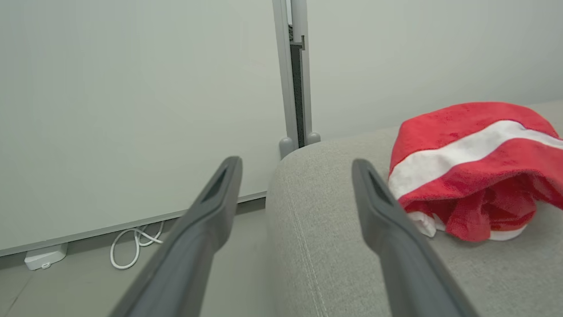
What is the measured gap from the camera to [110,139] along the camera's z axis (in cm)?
66.5

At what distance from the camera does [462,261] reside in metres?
0.228

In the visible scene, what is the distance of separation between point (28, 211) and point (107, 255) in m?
0.217

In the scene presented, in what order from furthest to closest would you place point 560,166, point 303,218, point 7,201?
point 7,201 → point 303,218 → point 560,166

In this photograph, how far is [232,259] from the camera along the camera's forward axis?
2.378 ft

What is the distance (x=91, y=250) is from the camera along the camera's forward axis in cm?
80.9

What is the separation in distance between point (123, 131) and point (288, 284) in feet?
1.815

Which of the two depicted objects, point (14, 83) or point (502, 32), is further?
point (502, 32)

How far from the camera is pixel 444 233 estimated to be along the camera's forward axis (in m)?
0.256

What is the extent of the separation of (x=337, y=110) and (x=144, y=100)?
47.3 cm

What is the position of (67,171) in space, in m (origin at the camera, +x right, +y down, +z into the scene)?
(-0.505, 0.032, 0.679)

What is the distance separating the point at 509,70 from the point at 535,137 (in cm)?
80.1

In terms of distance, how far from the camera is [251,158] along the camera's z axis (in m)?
0.767

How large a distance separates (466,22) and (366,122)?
0.372 m

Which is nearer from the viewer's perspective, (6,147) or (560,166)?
(560,166)

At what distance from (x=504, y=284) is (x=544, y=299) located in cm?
2.7

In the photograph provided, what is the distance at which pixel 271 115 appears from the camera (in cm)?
72.1

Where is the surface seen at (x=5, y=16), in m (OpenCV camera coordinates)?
(-0.516, -0.264, 0.515)

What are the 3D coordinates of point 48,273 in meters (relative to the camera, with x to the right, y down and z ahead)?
(-0.615, 0.302, 0.753)

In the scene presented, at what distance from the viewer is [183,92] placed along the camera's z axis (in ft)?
2.131

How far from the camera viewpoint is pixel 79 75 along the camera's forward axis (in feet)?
1.935

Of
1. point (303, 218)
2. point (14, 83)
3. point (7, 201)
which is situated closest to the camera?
point (303, 218)

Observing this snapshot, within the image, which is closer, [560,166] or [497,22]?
[560,166]
